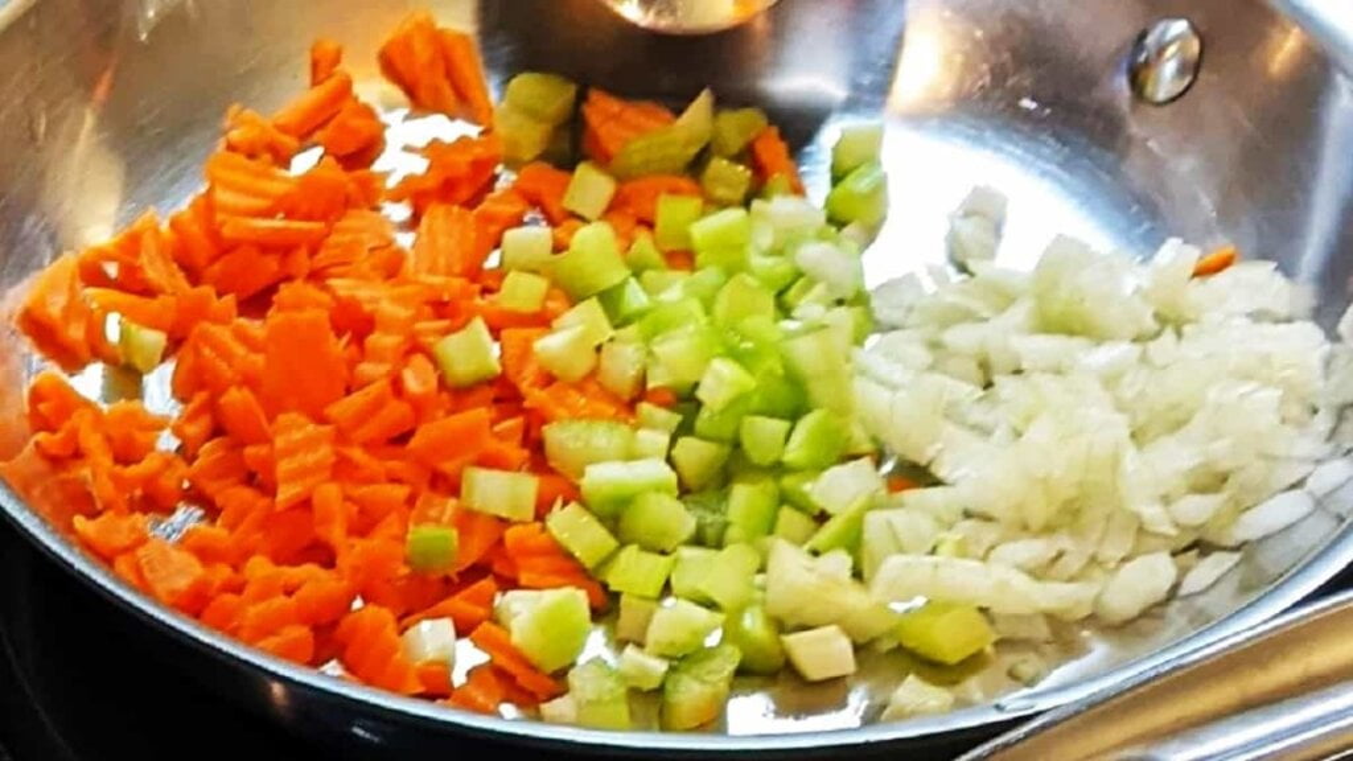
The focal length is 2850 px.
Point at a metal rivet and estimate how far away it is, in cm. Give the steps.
Position in the image: (1166, 61)
Edge pixels: (1144, 101), (1187, 19)
Size in the image = sqrt((1187 - 1144)**2 + (101 - 19)**2) = 93 px
Actual size ~ 1.5 cm
Depth = focal length * actual size / size in the image = 2850 * 1.5 / 93 = 46.0 cm
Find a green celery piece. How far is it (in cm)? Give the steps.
Position in the image: (669, 144)
Edge pixels: (617, 176), (714, 112)
Size in the image = sqrt((714 - 617)**2 + (176 - 112)**2) = 116 px
Actual size ~ 1.8 cm
Depth = focal length * actual size / size in the image = 2850 * 1.8 / 116 = 44.2 cm
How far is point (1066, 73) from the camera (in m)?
0.464
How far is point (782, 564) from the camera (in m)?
0.393
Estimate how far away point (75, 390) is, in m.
0.410
